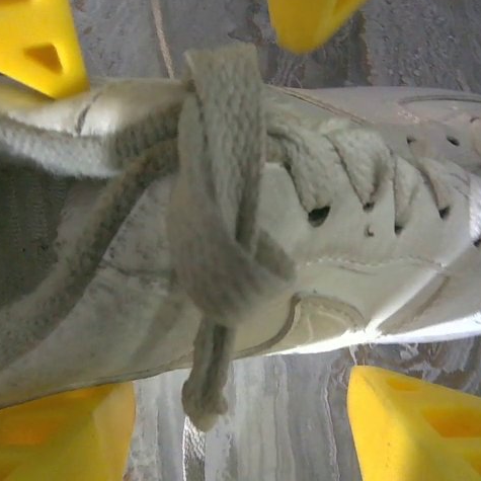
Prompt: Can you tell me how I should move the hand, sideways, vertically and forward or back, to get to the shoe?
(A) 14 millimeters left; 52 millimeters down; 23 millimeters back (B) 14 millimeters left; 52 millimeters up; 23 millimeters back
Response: B

